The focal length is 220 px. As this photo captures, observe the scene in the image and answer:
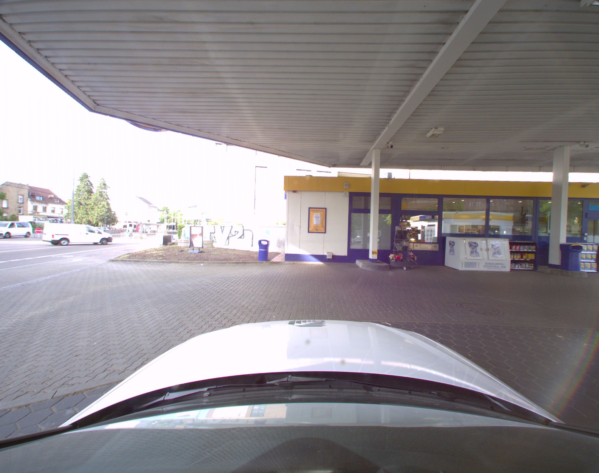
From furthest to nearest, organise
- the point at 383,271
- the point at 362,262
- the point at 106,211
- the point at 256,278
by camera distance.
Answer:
the point at 106,211, the point at 362,262, the point at 383,271, the point at 256,278

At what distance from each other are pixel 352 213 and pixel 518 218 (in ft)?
38.4

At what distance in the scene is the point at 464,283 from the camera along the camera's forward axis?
643cm

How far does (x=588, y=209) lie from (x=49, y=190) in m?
112

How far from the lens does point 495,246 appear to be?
8.23 m

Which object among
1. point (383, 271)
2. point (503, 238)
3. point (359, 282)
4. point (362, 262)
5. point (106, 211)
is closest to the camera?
point (359, 282)

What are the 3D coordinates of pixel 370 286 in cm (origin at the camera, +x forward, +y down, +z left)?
(610, 137, -181)

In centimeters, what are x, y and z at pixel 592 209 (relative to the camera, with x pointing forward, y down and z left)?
(901, -102, -1161)

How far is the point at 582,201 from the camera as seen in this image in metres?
9.00

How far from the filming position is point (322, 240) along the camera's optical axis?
9.36 meters

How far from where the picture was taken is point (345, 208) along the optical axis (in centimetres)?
933

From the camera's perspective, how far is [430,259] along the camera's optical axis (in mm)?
9240

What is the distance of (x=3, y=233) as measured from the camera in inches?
1000

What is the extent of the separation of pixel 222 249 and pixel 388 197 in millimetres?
12002

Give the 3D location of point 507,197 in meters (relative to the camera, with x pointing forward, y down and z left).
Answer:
(9.11, -1.52, -8.29)

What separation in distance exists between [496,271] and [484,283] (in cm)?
229

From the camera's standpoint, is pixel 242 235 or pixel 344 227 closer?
pixel 344 227

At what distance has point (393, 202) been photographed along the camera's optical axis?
9240 mm

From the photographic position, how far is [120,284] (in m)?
6.51

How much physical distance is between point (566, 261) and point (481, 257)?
2.71 m

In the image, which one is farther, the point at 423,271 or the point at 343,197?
the point at 343,197

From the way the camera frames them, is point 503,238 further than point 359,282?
Yes

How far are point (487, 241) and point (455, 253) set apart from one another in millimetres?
1179
